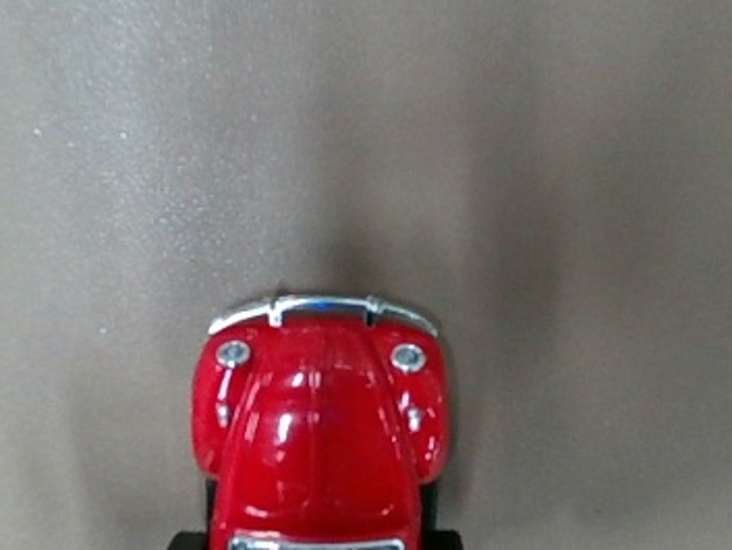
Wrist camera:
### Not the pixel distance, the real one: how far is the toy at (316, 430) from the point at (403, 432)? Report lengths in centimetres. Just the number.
1.6

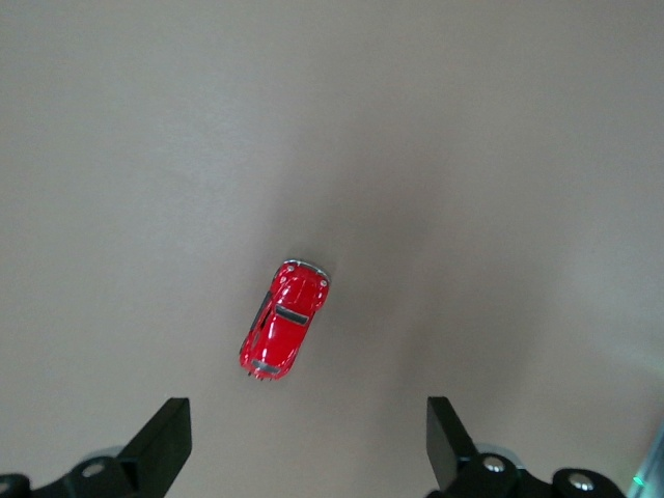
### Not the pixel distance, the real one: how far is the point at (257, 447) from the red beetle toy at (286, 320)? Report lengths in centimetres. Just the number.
13.8

